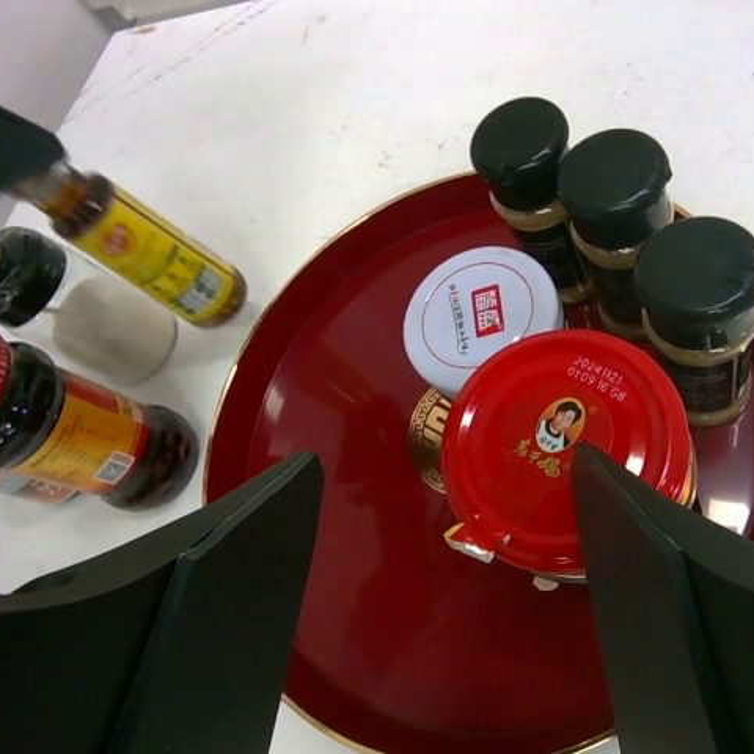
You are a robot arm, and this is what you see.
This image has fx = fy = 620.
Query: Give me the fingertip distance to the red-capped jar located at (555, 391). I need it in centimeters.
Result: 3.6
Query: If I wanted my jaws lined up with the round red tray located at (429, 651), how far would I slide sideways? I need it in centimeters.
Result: left 1.2
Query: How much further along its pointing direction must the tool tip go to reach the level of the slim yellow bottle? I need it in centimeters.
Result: 17.1
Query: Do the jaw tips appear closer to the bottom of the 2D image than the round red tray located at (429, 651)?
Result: no
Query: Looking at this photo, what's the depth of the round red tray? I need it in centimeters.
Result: 28.6
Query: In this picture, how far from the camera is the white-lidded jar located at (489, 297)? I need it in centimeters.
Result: 23.2
